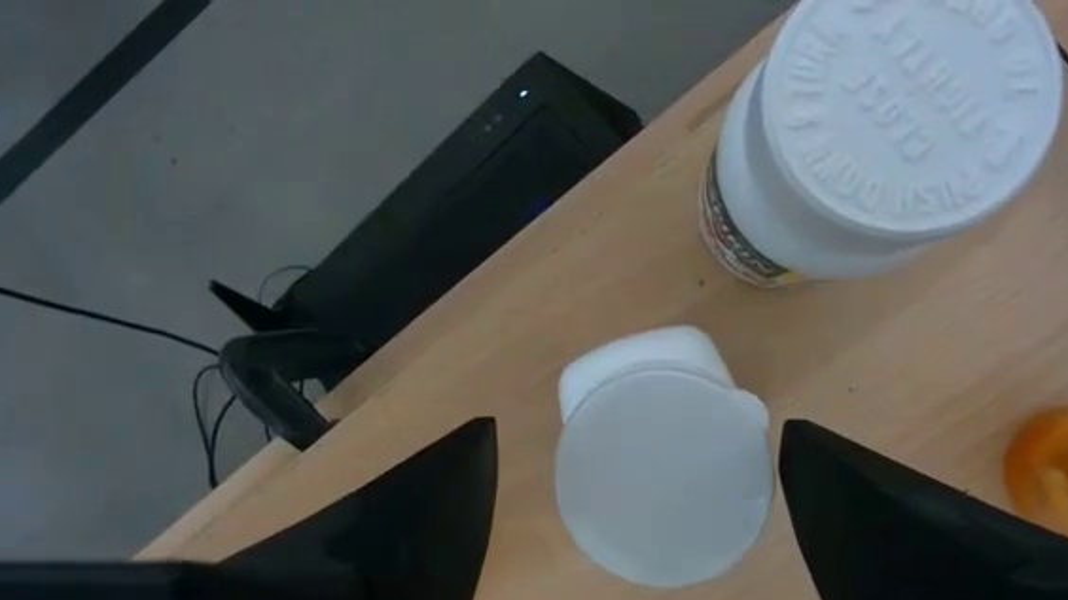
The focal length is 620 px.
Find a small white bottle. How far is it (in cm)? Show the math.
Pixel: (661, 464)
Opposite edges: (557, 457), (771, 457)
Apparent size = 771 - 557 = 214 px
Real size ≈ 3.6 cm
Depth = focal length × real size / apparent size = 620 × 3.6 / 214 = 10.4 cm
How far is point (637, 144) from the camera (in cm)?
32.3
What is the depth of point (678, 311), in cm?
18.5
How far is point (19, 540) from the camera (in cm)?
132.3
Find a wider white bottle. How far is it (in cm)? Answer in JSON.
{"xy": [885, 123], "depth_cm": 9.2}
